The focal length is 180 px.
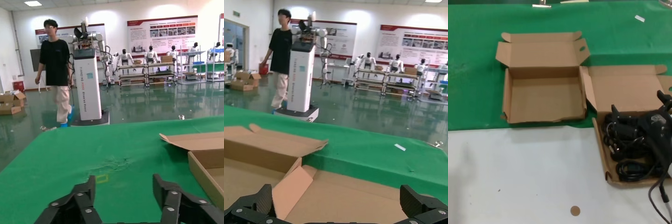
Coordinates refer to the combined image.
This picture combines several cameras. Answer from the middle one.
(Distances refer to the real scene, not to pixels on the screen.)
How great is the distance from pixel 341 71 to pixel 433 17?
3410 millimetres

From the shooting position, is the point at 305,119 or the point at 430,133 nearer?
the point at 305,119

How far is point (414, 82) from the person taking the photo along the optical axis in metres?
6.009

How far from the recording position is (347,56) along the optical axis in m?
6.661

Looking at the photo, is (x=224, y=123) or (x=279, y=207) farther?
(x=224, y=123)

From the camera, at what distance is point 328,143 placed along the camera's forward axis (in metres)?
0.619

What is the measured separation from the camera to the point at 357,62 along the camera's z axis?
6429 mm

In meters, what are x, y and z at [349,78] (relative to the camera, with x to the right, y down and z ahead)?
(0.485, -1.222, 6.672)

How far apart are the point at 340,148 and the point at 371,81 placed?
5.879 meters

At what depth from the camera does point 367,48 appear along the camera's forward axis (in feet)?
21.530

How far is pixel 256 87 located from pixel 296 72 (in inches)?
125.47

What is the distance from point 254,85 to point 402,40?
5037 millimetres

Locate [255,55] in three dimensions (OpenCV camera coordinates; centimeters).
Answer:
(-290.2, -203.1, 637.2)

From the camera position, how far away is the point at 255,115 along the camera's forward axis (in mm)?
801

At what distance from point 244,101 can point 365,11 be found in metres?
5.078

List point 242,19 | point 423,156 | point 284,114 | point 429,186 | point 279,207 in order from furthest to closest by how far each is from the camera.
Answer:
point 242,19 → point 284,114 → point 423,156 → point 429,186 → point 279,207

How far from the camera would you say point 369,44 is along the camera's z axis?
6.529m

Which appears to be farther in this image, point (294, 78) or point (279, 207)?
point (294, 78)

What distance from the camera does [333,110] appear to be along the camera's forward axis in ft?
12.470

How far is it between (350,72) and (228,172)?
21.292 ft

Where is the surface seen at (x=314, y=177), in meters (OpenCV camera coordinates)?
(-0.053, 0.158, 0.436)

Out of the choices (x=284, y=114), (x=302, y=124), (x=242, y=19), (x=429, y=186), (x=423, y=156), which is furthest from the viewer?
(x=242, y=19)

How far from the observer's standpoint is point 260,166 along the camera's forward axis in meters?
0.449
